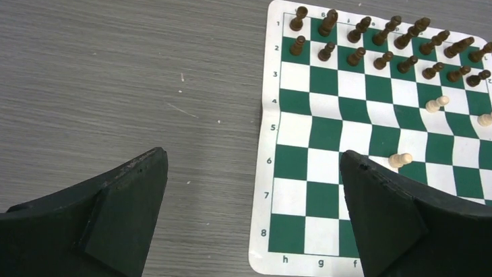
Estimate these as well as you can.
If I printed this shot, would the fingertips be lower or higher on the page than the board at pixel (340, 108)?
Lower.
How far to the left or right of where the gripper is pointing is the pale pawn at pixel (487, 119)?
Right by 30.1 cm.
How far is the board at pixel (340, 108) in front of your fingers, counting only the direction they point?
Roughly 15.6 cm.
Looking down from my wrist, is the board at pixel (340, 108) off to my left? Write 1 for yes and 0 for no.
0
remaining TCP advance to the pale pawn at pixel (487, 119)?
Roughly 16.0 cm.
